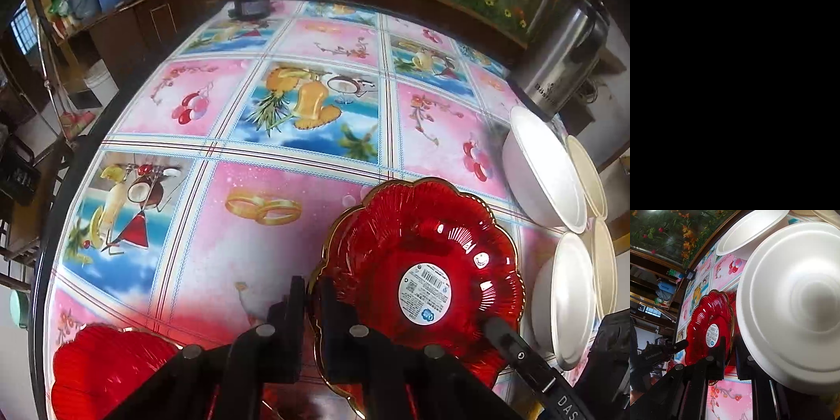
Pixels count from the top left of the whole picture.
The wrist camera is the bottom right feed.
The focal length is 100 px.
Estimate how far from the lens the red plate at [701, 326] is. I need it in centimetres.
Estimated at 19.4 cm.
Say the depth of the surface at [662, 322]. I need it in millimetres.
Maybe 2469 mm.
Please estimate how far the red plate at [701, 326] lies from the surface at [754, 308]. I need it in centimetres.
My estimate is 13.7 cm.
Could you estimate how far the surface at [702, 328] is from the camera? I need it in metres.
The surface at [702, 328] sits about 0.193 m away.
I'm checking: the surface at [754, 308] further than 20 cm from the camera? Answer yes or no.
no
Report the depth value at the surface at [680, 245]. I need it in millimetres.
Approximately 923 mm.
